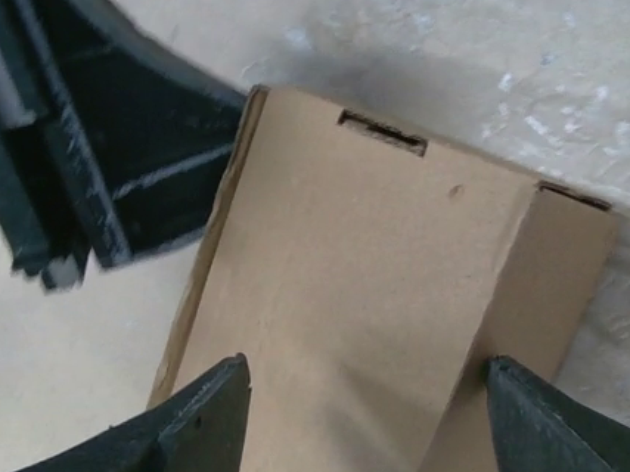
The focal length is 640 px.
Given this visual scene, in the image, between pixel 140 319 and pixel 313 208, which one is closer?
pixel 313 208

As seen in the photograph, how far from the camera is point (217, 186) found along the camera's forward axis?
0.210 m

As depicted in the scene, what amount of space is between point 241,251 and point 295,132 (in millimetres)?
39

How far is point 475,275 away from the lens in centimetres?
13.9

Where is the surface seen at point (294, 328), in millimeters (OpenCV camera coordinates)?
(-5, 25, 174)

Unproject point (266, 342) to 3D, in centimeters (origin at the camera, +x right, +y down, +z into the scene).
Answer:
(-1.3, 3.0, 18.0)

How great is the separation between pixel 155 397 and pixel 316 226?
0.275ft

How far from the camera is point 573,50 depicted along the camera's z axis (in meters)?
0.183

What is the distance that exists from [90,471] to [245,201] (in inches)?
4.64

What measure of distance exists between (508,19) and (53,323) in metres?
0.278

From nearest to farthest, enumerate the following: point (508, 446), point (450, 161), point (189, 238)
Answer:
point (508, 446), point (450, 161), point (189, 238)

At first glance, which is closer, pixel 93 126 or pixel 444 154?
pixel 444 154

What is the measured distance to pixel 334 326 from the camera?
16.5 centimetres

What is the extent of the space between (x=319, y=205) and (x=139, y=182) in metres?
0.058

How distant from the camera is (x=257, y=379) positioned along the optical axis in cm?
18.2

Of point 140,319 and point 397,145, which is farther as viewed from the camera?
point 140,319

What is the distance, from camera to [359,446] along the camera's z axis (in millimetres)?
157

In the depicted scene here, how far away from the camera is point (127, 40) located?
0.591 ft

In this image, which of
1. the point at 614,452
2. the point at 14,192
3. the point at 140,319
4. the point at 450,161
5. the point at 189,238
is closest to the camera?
the point at 614,452

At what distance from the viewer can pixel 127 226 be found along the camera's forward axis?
0.648ft

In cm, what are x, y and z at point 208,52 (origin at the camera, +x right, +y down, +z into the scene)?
(-4.6, -8.1, 28.7)

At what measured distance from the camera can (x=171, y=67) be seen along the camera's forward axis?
0.189 meters
